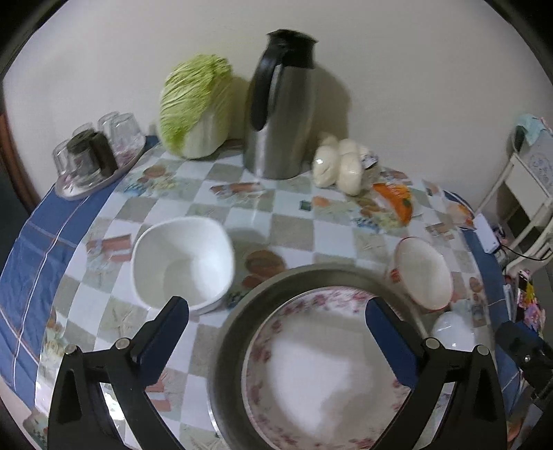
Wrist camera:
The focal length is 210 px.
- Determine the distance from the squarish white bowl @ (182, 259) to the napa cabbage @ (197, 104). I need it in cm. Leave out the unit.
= 25.3
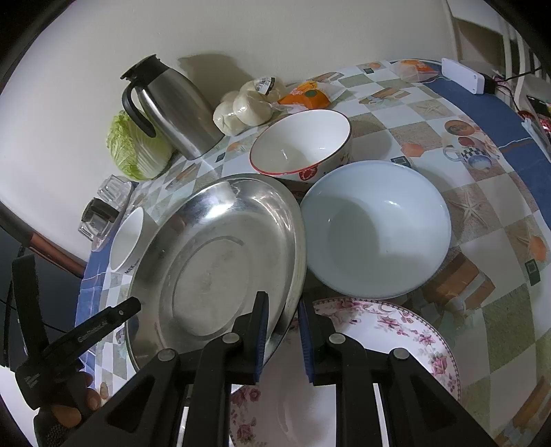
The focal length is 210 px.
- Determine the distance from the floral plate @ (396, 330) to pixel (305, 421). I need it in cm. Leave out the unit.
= 10.3
